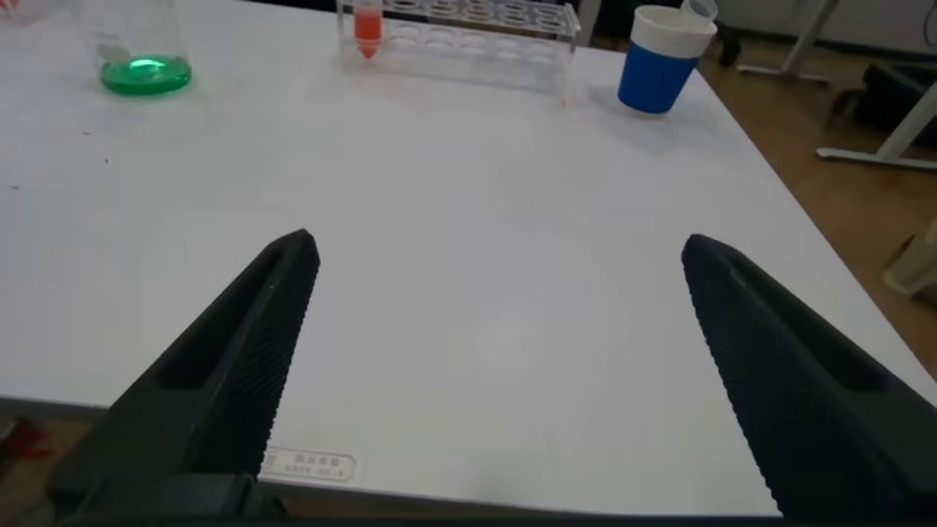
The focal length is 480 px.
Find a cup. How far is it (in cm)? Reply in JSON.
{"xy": [671, 34], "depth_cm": 43.4}
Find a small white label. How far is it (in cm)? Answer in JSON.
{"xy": [297, 463], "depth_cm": 21.5}
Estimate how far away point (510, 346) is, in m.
0.28
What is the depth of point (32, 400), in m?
0.22
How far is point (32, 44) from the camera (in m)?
0.46
